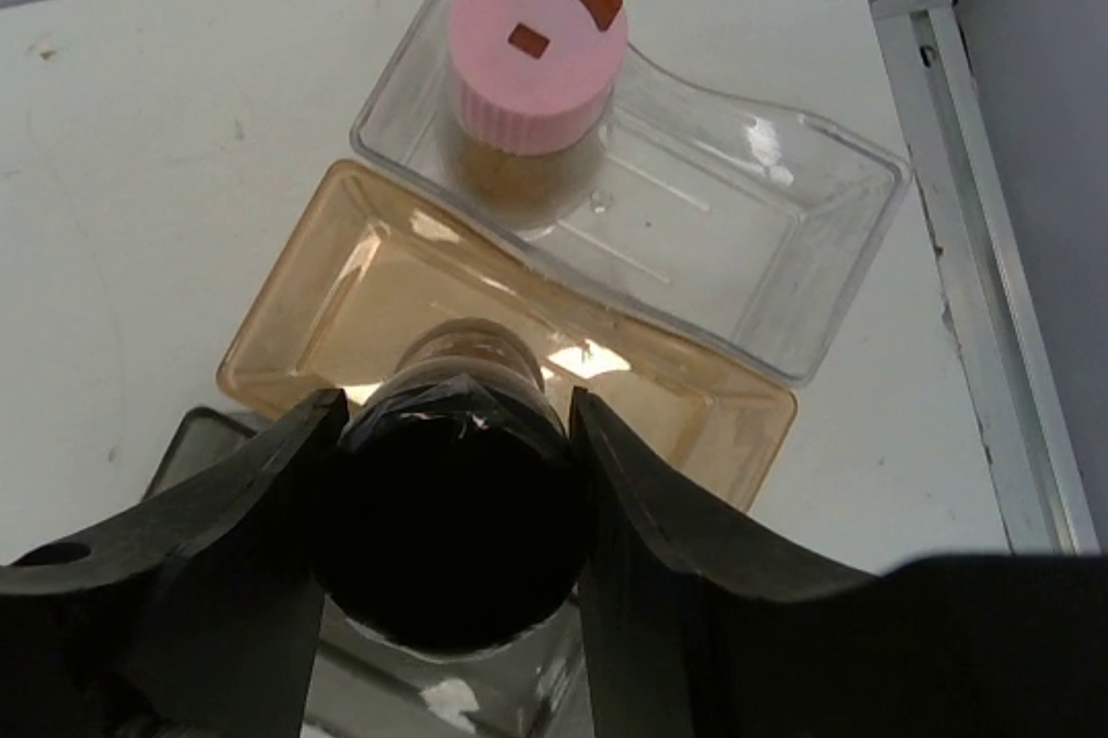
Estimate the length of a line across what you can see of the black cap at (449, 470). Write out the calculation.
Actual span: about 4.9 cm
Edge pixels: (449, 356), (449, 658)
Span in pixels = 658 - 356 = 302 px
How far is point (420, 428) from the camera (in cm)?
11.5
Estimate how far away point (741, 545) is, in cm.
8.0
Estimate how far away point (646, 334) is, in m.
0.258
